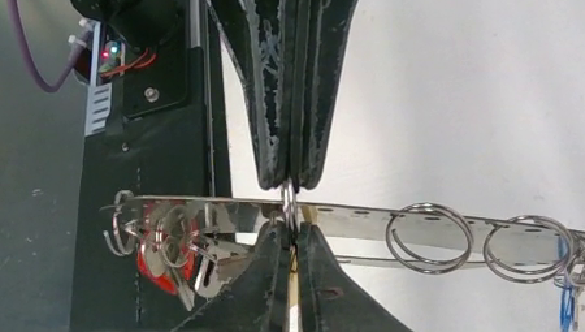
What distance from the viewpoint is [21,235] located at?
532 mm

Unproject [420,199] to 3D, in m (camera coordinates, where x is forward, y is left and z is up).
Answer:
(0.416, -0.095, -0.025)

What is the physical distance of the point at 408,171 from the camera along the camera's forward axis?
42.8 cm

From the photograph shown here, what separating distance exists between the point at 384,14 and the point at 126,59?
0.850 ft

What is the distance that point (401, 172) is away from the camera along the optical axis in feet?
1.409

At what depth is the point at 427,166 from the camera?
425 millimetres

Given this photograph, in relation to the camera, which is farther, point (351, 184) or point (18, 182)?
point (18, 182)

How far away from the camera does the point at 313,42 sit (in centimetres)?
11.9

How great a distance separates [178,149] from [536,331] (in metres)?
0.323

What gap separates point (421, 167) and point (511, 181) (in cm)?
6.5

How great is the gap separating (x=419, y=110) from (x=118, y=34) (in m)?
0.312

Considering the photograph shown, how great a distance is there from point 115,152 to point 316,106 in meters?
0.440

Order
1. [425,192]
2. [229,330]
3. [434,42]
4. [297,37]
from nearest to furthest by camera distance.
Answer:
[229,330] → [297,37] → [425,192] → [434,42]

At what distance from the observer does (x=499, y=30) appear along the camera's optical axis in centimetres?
45.1

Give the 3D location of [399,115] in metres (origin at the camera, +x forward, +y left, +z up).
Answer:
(0.450, -0.086, 0.041)

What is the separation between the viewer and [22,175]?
1.850 feet

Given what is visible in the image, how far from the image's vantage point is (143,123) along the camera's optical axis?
1.747 feet

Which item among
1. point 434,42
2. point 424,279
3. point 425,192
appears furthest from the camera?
point 434,42

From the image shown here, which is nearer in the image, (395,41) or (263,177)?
(263,177)

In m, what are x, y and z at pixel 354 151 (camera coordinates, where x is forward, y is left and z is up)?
(0.451, -0.050, 0.011)

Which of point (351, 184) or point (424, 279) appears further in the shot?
point (351, 184)

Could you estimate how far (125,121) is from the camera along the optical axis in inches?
21.29
